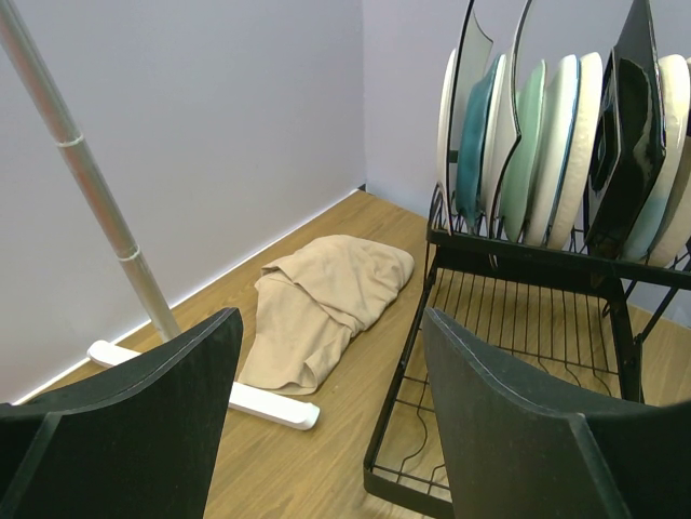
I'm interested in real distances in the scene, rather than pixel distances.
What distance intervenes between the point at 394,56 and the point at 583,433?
0.863m

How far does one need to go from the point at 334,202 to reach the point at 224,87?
0.379m

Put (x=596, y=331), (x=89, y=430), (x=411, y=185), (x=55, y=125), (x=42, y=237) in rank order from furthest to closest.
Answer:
(x=411, y=185) > (x=596, y=331) > (x=42, y=237) > (x=55, y=125) > (x=89, y=430)

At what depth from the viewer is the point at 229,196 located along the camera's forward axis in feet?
2.424

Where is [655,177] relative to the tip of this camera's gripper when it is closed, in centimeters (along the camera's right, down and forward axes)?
(23.9, -8.4, 16.7)

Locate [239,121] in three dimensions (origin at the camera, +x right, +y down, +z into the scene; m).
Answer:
(-0.179, -0.234, 0.692)

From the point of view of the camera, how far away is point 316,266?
724 millimetres

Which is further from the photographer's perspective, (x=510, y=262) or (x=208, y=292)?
(x=208, y=292)

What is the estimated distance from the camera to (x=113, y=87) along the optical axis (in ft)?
1.751

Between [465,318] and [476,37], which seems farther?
[465,318]

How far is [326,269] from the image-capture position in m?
0.723

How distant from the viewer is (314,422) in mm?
535

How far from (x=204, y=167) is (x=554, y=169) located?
52.1 cm

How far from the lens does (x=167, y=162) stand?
0.629 metres

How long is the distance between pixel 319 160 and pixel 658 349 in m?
0.669

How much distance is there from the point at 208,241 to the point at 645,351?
71.3 cm

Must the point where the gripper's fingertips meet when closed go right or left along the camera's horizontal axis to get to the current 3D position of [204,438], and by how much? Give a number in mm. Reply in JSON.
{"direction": "left", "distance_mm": 32}

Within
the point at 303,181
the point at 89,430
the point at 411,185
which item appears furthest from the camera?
the point at 411,185

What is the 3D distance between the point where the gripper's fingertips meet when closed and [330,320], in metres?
0.520

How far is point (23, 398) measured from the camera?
606 mm

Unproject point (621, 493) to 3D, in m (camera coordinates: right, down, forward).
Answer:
(0.031, 0.026, 0.048)

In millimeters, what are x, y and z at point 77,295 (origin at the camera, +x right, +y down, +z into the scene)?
(-393, 45, 607)

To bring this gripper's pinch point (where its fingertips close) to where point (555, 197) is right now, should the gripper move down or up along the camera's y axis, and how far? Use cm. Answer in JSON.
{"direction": "up", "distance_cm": 7.9}

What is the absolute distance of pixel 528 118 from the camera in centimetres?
38.3

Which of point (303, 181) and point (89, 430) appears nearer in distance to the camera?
point (89, 430)

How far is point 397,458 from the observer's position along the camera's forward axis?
0.494 metres

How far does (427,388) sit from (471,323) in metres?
0.142
